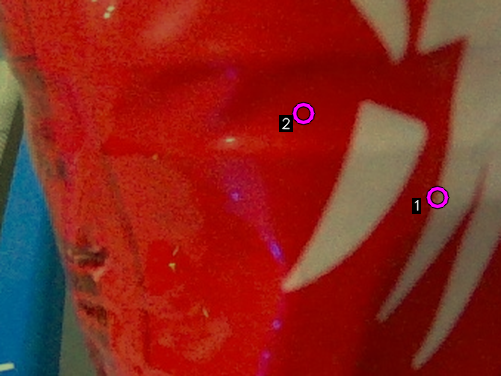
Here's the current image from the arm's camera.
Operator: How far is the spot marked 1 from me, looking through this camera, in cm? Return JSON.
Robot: {"estimate_cm": 5.6}
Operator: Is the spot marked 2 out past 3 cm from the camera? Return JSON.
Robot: {"estimate": true}
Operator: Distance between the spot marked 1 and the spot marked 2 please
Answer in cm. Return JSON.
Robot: {"estimate_cm": 1.6}
